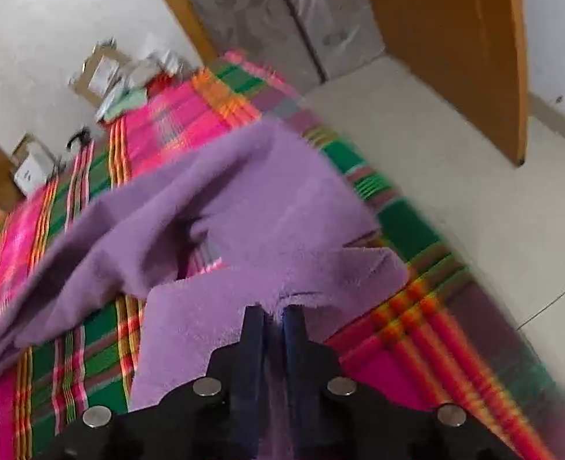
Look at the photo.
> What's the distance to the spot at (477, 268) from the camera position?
I'd estimate 84.2 cm.
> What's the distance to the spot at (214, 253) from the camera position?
I'd estimate 22.2 cm.
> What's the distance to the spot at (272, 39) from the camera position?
I'd estimate 150.7 cm.
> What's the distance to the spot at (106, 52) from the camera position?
I'd estimate 102.1 cm.
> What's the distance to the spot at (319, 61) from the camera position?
I'd estimate 163.7 cm.
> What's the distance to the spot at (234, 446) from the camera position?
I'd estimate 6.5 cm.
